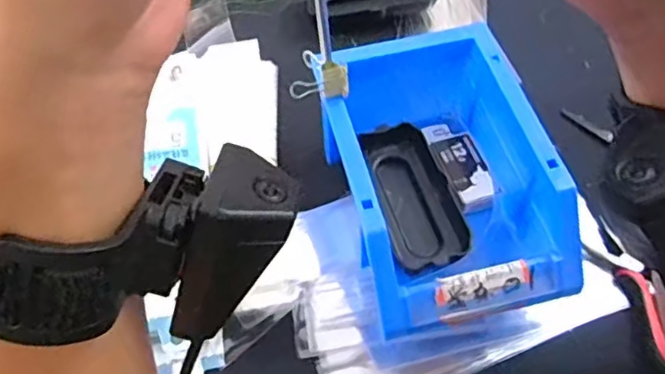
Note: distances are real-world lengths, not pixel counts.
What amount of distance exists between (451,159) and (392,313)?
0.14 meters

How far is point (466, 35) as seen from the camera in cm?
41.4

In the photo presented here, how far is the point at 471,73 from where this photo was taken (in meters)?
0.43

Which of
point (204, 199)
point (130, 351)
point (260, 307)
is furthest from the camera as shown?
point (260, 307)

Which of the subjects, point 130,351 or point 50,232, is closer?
point 50,232

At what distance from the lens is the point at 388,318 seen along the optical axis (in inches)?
13.75

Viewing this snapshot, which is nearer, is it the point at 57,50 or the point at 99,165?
the point at 57,50

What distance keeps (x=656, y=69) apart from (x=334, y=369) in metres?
0.26

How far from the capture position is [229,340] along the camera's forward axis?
15.35 inches

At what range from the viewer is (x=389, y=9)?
0.53 metres

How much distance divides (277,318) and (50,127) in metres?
0.28

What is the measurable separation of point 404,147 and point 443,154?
0.03 m

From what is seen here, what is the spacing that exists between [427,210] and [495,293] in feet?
0.28

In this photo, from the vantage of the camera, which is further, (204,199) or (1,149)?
(204,199)

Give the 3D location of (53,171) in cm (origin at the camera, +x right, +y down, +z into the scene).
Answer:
(-6.7, -0.4, 14.6)

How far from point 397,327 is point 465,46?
7.88 inches

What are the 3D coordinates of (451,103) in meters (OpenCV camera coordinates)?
(0.086, -0.060, 0.443)

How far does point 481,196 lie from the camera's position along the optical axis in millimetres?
414

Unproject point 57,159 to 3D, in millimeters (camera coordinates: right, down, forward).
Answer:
(-65, -6, 144)

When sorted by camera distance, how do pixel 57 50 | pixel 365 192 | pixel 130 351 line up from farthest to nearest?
pixel 365 192 > pixel 130 351 > pixel 57 50

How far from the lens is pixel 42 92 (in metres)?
0.13

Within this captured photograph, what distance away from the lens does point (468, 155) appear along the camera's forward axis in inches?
17.07

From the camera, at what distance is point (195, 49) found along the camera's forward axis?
49.7cm
